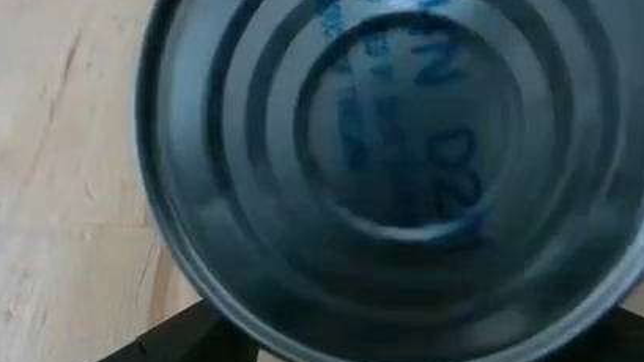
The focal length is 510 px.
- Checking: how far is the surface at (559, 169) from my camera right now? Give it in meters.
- 0.071 meters
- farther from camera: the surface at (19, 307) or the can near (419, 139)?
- The surface at (19, 307)
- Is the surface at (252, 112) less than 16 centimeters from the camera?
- Yep
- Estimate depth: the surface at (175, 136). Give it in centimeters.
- 7.8 centimeters
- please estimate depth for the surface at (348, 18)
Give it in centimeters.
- 7.8 centimeters
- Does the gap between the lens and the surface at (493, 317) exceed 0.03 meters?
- Yep
